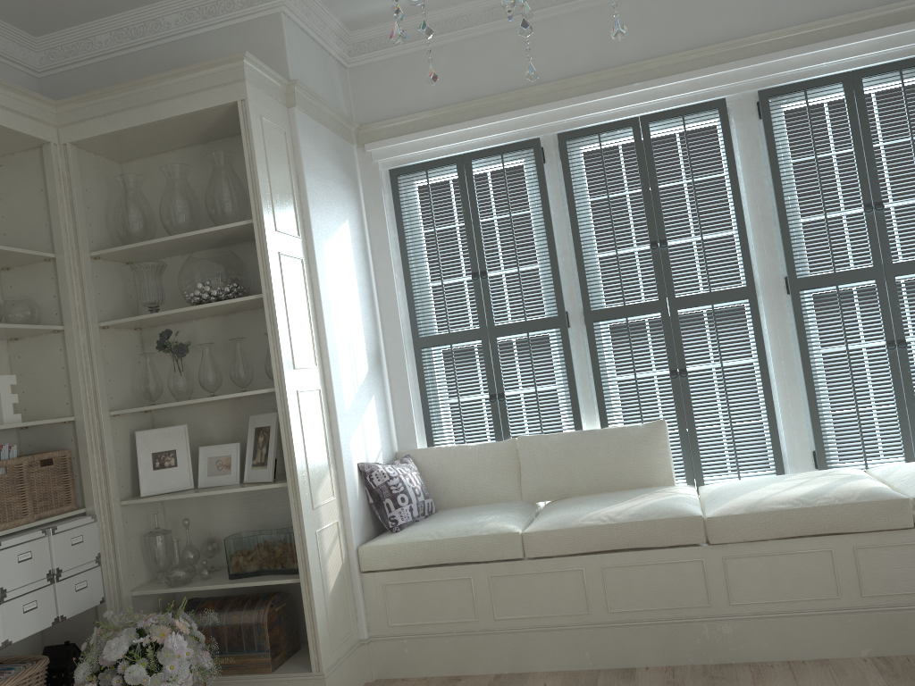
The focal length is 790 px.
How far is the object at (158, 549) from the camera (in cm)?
369.0
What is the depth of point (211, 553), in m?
3.737
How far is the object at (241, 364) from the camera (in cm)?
363.3
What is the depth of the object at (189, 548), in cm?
375.1
